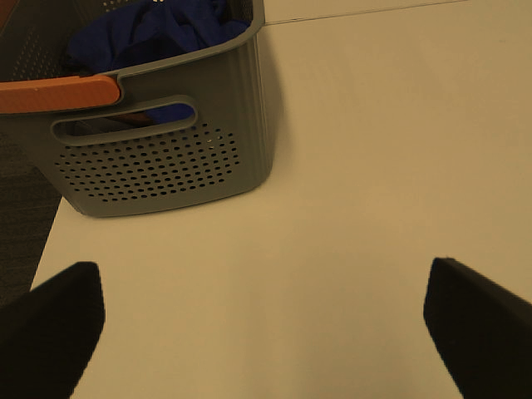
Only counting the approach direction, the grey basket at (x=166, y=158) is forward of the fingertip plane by 10.7 inches.
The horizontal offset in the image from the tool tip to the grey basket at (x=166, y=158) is 3.5 inches to the left.
